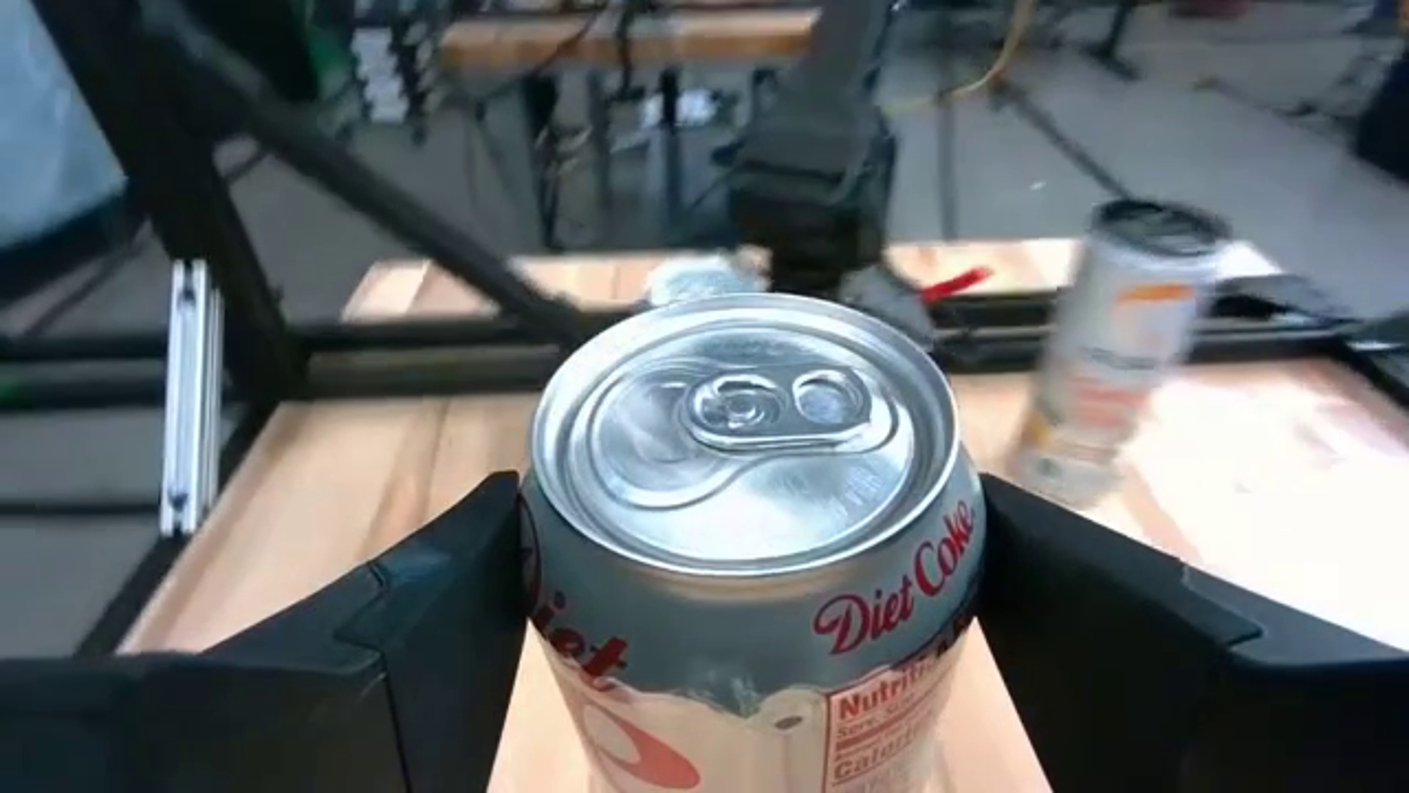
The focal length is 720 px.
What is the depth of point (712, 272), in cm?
35.6
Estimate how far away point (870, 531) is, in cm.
7.6
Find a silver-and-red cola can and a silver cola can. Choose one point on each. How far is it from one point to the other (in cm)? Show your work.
Silver-and-red cola can: at (1132, 300), depth ≈ 31.0 cm
Silver cola can: at (756, 498), depth ≈ 7.9 cm
Gap across the image ≈ 19.0 cm
Depth gap = 31.0 − 7.9 = 23.1 cm
Total distance = √(gap across the image² + depth gap²) = √(19.0² + 23.1²) = 29.9 cm
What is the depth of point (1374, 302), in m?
1.948
